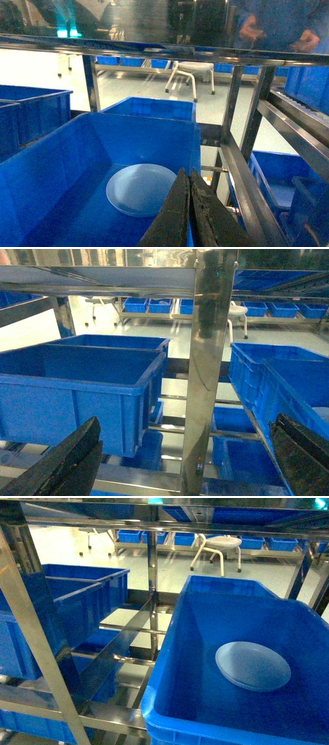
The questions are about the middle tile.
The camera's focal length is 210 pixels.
Should the end effector go left or right so it's aligned with the rack post located at (x=205, y=378)?
=> right
From the fingertips, how far forward (along the gripper axis) is the rack post located at (x=205, y=378)? [metres]
=> 0.150 m
